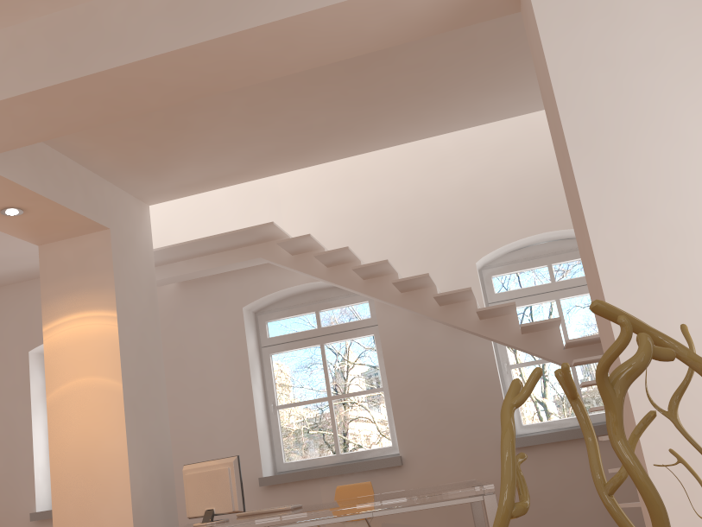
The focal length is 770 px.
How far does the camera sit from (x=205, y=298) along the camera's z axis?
7.61m

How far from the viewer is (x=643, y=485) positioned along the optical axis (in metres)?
0.61

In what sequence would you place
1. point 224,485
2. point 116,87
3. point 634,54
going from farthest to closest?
point 224,485, point 116,87, point 634,54

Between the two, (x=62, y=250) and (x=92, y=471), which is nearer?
(x=92, y=471)

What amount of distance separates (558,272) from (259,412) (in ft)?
12.7

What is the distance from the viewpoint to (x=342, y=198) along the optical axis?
7.50 m

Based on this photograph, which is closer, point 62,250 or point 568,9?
point 568,9

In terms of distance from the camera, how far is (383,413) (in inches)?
356

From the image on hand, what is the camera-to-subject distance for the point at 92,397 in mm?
5547

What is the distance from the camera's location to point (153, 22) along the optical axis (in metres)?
3.67

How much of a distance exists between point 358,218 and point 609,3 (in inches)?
174

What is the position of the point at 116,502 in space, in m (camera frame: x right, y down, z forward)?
(-1.65, 1.68, 5.34)

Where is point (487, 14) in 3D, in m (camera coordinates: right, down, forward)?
(0.66, -1.21, 3.75)

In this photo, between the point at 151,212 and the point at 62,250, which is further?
the point at 151,212

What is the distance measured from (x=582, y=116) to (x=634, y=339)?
2.97 feet

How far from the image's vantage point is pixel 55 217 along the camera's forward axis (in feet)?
17.7

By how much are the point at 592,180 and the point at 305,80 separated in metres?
2.41

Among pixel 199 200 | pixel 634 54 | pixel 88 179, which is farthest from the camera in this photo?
pixel 199 200

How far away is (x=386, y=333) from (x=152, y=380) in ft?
7.28

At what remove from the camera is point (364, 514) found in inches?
189

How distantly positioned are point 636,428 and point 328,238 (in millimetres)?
6683

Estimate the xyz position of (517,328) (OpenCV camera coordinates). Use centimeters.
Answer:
(134, 52, 619)

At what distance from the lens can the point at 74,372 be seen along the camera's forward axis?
563cm
